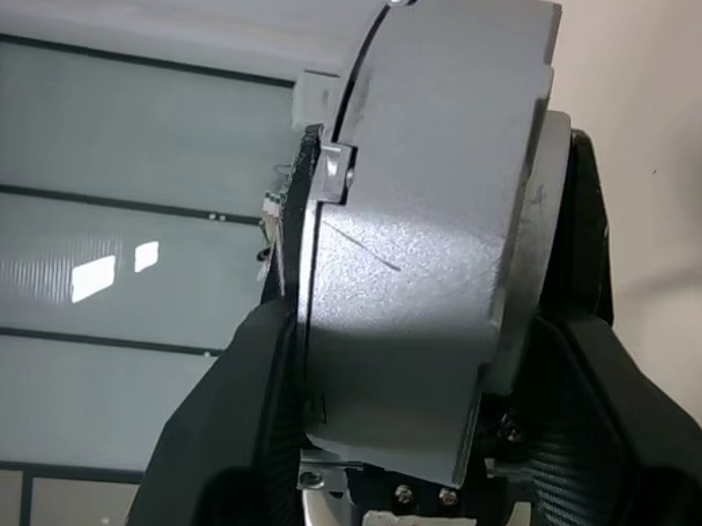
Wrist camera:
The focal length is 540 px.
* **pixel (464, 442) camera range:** 7.8 centimetres
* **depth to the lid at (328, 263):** 7.3 centimetres
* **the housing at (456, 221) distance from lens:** 6.9 centimetres
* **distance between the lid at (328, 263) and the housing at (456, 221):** 1.8 centimetres
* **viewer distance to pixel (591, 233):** 8.1 centimetres
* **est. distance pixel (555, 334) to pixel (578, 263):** 1.4 centimetres
